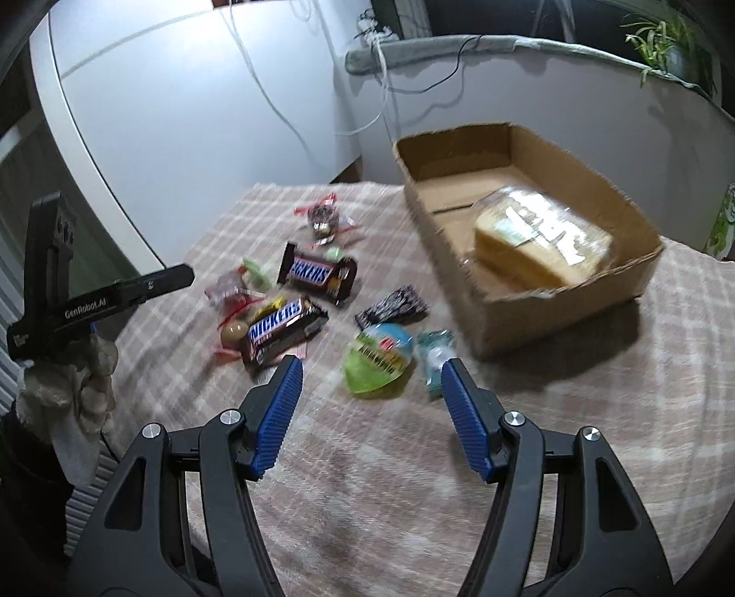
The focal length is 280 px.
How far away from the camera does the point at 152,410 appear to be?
19.5cm

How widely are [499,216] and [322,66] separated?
645mm

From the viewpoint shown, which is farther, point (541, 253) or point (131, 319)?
point (131, 319)

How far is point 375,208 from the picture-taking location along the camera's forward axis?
31.9 centimetres

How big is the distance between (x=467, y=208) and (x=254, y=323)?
9.14 inches

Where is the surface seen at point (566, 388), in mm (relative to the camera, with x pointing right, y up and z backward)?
(126, -63, -141)

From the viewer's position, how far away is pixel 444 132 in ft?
0.972

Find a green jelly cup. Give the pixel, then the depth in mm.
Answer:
(379, 363), 171 mm

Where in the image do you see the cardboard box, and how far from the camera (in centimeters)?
(565, 298), 12.4 centimeters

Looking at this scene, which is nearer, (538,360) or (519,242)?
(538,360)

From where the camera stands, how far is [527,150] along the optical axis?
0.277 meters

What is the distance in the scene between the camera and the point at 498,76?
438 millimetres

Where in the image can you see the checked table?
(585,394)

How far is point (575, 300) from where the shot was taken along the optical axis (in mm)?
128

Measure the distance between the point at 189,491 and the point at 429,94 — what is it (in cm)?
80.0

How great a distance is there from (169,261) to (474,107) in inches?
27.68

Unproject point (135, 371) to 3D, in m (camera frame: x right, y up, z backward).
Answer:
(-0.274, -0.095, -0.236)

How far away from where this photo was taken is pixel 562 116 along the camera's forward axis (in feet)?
1.395

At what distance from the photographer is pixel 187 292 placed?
0.305m

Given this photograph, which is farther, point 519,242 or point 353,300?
point 353,300
